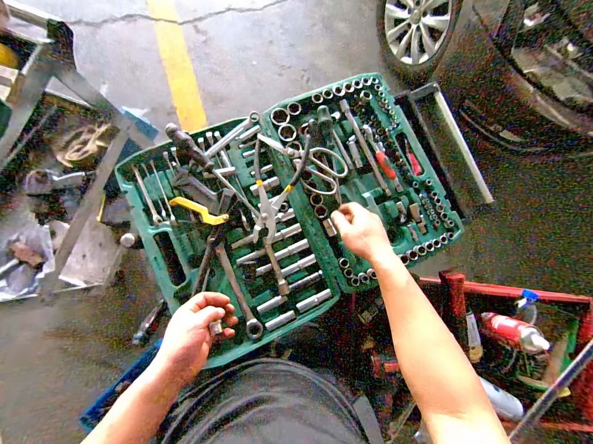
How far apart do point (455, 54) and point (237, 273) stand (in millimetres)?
1405

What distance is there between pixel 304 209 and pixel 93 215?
3.599 feet

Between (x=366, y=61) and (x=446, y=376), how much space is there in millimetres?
1666

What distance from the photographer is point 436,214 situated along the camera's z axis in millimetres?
564

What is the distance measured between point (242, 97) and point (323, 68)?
522 millimetres

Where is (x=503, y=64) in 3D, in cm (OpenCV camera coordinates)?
(84.5, -64.3, 101.6)

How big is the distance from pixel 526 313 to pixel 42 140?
5.163ft

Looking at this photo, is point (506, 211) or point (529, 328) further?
point (506, 211)

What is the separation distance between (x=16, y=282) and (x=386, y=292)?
1118mm

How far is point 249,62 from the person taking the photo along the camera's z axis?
1440 millimetres

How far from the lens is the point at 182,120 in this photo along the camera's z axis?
4.462 feet

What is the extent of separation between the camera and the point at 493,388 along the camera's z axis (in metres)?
0.64

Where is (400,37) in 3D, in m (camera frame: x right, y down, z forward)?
(0.586, -1.043, 1.406)

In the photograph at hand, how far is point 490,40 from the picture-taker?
3.374ft

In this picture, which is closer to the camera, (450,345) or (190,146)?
(450,345)

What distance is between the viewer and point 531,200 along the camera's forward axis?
3.170 ft

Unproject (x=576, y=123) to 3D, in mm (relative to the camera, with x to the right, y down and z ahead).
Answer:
(1008, -356, 897)

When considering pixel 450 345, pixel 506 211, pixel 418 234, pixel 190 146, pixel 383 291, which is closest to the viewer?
pixel 450 345

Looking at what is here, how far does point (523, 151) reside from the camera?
40.48 inches

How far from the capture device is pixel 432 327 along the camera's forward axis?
354 mm

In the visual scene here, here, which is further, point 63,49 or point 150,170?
point 63,49

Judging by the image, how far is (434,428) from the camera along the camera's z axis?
1.020ft

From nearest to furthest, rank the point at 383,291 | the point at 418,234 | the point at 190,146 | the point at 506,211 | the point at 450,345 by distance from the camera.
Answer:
1. the point at 450,345
2. the point at 383,291
3. the point at 190,146
4. the point at 418,234
5. the point at 506,211
